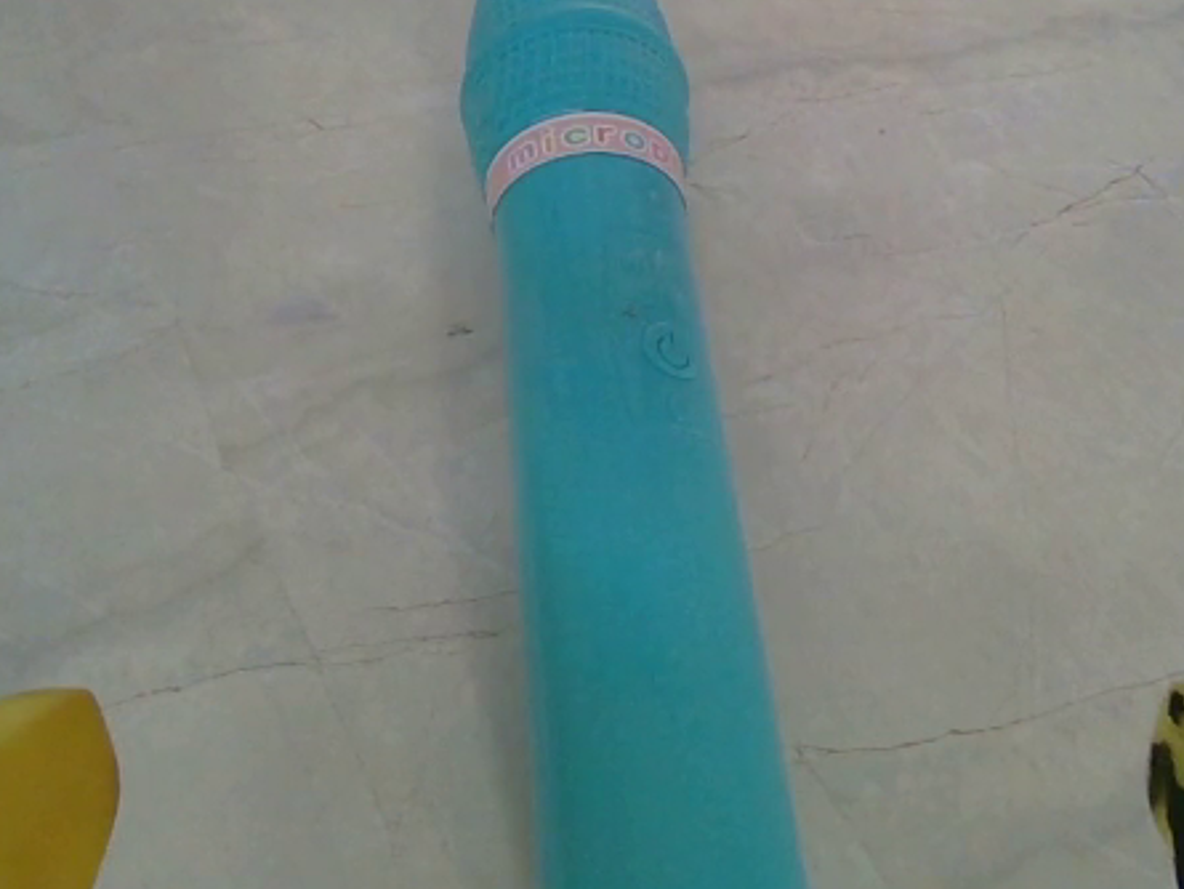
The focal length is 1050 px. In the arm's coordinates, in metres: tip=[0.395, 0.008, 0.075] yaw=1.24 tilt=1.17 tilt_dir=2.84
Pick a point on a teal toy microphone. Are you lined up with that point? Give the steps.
Teal toy microphone: at (613, 504)
Going straight down, the gripper lands at: (648, 840)
Offset right in the image ≈ -0.004 m
Offset up in the image ≈ 0.042 m
Image right, in the arm's axes = (cos(yaw), sin(yaw)) = (cos(1.24), sin(1.24)) = (0.325, 0.946)
Image up, in the arm's axes = (-sin(yaw), cos(yaw)) = (-0.946, 0.325)
Move = offset right * image right + offset up * image up = -0.004 * (0.325, 0.946) + 0.042 * (-0.946, 0.325) = (-0.041, 0.010) m
New position = tip + move = (0.395, 0.008) + (-0.041, 0.010) = (0.354, 0.018) m
Length of the move = sqrt((-0.041)^2 + 0.010^2) = 0.042 m
Lined up (within 0.02 m)? 0.042 >= 0.02, so no
